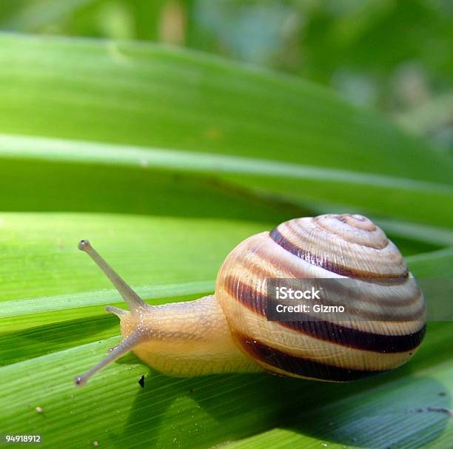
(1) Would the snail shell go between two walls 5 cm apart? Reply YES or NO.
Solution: YES
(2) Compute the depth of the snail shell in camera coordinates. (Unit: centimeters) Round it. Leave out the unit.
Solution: 7
